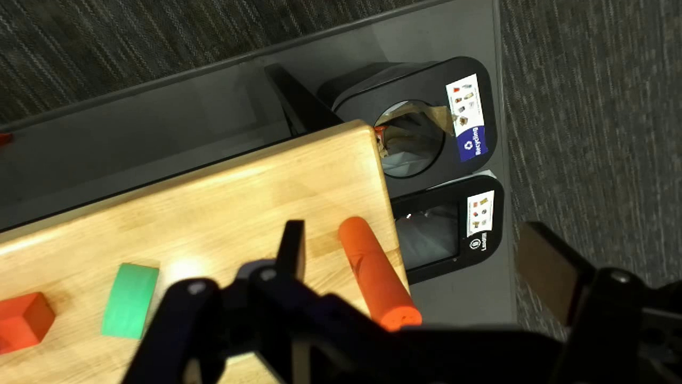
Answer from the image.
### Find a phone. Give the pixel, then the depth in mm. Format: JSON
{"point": null, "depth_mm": null}

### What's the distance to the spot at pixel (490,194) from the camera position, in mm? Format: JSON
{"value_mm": 1104}

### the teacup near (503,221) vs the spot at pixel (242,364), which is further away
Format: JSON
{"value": null}

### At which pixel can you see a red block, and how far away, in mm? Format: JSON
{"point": [27, 320], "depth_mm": 361}

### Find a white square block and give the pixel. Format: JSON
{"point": null}

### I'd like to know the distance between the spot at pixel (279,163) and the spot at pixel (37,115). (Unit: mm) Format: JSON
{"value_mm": 1159}

